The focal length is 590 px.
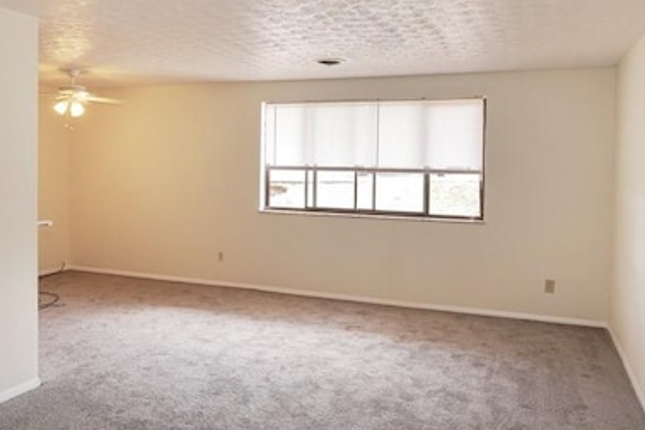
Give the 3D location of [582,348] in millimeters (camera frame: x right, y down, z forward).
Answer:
(2063, 1053, 4870)

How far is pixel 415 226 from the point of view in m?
6.01

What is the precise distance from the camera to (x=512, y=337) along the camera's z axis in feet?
16.9

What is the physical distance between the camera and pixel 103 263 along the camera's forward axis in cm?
747

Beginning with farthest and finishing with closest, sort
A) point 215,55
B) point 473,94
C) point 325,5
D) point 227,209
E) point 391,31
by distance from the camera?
point 227,209
point 473,94
point 215,55
point 391,31
point 325,5

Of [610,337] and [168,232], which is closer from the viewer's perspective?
[610,337]

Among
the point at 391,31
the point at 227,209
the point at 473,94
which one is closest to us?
the point at 391,31

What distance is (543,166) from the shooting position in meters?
5.55

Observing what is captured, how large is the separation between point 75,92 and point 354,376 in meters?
3.55

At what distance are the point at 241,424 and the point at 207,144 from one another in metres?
3.98

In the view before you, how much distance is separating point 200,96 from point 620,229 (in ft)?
14.8

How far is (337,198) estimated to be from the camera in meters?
6.41

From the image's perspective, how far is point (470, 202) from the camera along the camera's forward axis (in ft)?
19.4

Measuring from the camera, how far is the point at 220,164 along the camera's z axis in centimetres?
671

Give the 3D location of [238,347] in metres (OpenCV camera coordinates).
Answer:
(-0.68, 1.05, 4.75)

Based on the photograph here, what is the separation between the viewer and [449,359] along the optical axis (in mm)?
4564

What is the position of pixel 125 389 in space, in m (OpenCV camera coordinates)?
(-1.29, 1.13, 3.84)

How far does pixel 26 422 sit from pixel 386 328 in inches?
118

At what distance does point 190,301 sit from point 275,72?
8.30 ft

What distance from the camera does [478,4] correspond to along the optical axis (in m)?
3.17

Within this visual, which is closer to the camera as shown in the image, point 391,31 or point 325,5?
point 325,5

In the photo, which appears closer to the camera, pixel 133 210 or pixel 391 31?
pixel 391 31

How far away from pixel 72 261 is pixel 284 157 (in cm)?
330
